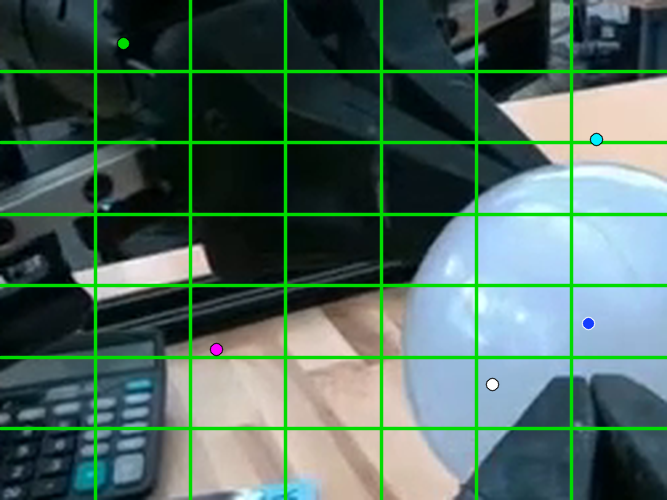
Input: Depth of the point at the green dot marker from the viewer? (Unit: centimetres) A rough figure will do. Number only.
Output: 19
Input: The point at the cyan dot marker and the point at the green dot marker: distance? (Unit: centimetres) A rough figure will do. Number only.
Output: 98
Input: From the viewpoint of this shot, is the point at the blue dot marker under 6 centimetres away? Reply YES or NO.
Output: NO.
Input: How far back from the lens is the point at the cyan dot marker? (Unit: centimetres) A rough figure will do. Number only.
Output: 109
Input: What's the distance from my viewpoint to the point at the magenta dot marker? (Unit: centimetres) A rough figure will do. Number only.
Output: 70
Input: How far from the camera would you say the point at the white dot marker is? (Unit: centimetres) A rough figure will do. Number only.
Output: 13
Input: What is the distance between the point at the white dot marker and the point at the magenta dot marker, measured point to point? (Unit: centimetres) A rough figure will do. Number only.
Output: 58
